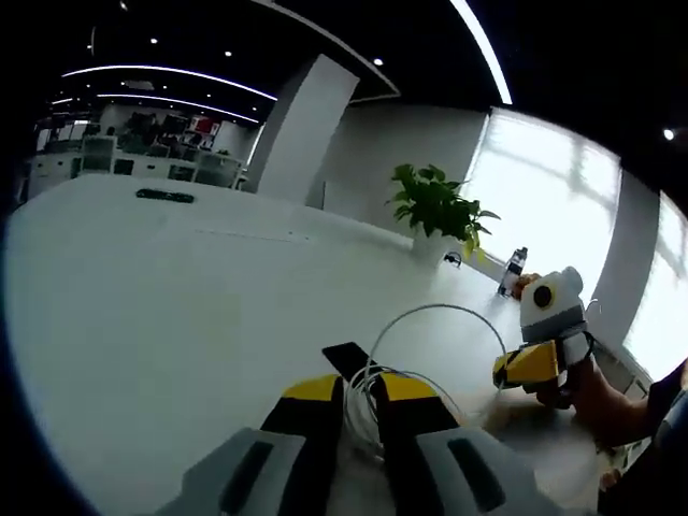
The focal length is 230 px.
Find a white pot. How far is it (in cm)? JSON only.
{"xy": [428, 252], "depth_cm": 79.2}
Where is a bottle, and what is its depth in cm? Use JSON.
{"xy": [517, 262], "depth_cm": 82.9}
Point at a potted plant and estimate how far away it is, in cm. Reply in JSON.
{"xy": [438, 212], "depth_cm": 73.1}
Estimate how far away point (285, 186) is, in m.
2.528
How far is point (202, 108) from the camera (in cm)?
387.5
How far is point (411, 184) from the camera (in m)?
0.786
